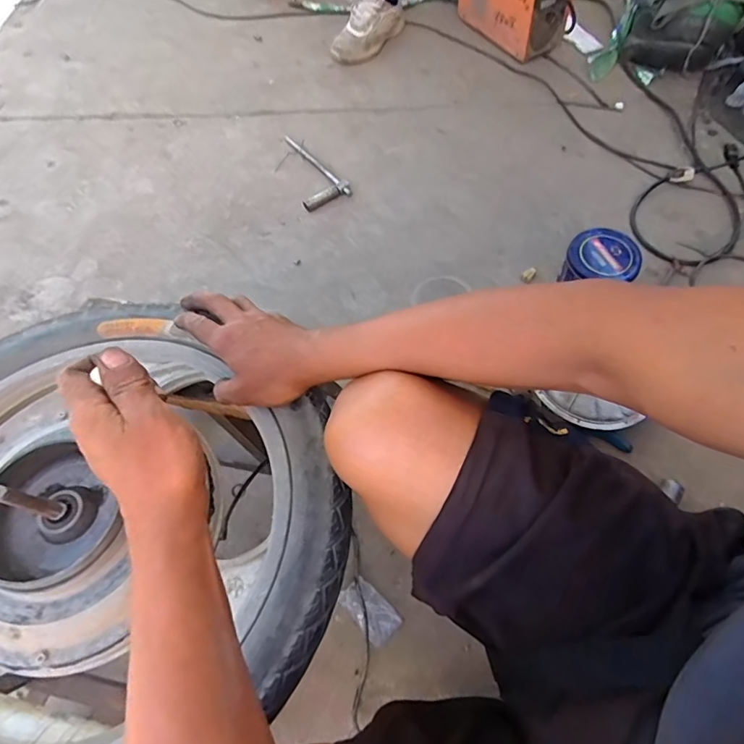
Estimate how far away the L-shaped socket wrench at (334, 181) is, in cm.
100.6
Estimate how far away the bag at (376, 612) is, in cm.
64.5
